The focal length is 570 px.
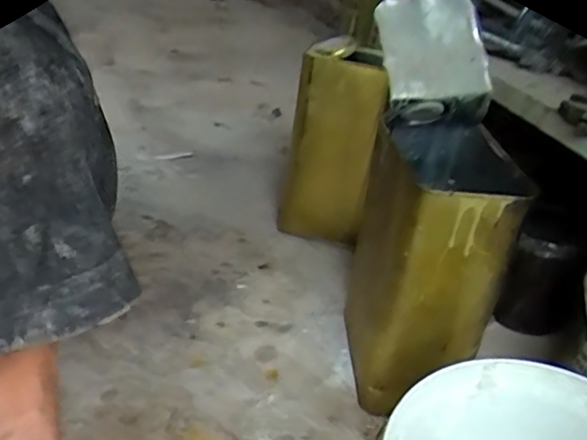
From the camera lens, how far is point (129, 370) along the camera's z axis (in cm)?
61.0

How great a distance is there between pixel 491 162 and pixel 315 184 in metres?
0.37

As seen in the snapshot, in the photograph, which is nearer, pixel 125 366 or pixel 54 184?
pixel 54 184

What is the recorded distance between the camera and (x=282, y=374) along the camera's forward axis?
61.4cm

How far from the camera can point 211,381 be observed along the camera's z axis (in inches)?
23.72

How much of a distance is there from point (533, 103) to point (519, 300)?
23.0 centimetres

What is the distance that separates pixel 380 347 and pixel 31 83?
43.2 centimetres

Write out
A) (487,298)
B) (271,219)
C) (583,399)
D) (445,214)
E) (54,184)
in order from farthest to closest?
(271,219) > (487,298) > (445,214) > (583,399) > (54,184)

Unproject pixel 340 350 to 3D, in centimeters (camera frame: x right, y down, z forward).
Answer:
(5.4, 14.9, 65.1)

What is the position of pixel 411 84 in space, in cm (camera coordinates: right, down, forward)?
(10.9, -12.6, 53.0)

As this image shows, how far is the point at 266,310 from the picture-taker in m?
0.70

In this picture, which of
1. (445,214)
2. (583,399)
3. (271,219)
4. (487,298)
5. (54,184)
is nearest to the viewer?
(54,184)

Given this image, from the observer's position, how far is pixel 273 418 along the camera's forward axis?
565 mm

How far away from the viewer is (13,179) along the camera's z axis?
18.5cm

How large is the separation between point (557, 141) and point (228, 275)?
42.5 centimetres

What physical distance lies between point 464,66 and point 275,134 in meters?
0.67

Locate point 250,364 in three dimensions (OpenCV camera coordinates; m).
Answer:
(-0.047, 0.157, 0.620)

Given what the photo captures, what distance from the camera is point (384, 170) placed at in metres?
0.53

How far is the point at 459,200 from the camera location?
1.488 feet

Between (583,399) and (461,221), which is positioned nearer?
(583,399)

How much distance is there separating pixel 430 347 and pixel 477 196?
15.2cm

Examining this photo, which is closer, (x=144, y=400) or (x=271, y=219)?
(x=144, y=400)

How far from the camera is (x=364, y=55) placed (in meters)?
0.81
